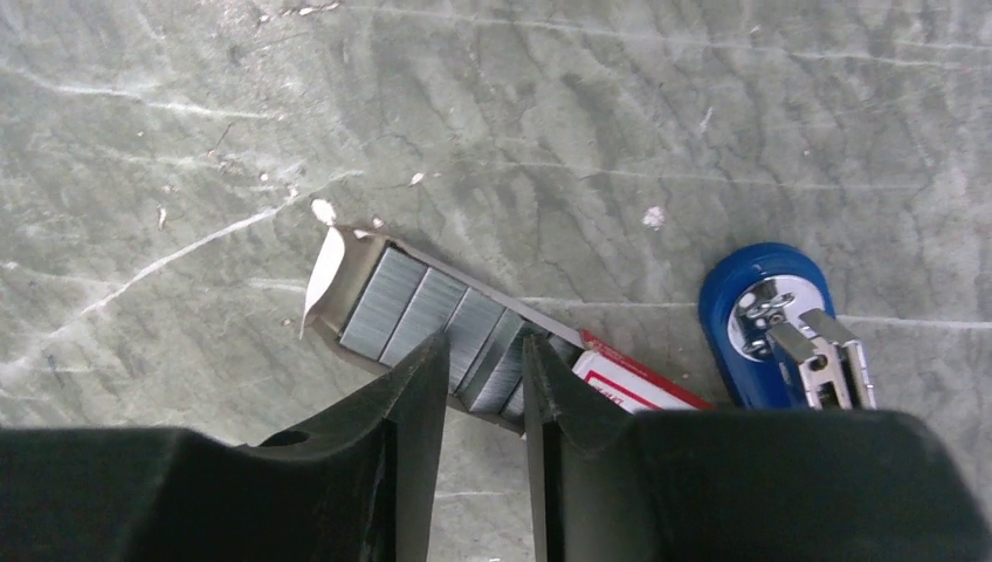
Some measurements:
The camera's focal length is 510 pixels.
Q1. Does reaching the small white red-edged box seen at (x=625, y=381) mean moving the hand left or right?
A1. Right

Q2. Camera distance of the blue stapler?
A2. Around 13.4 centimeters

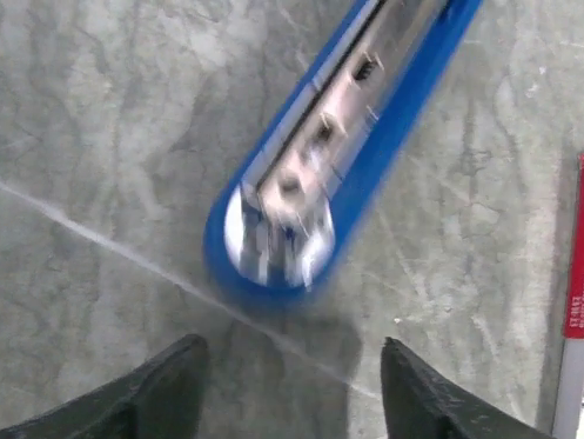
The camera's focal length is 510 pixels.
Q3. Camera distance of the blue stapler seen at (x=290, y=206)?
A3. Around 12.4 centimeters

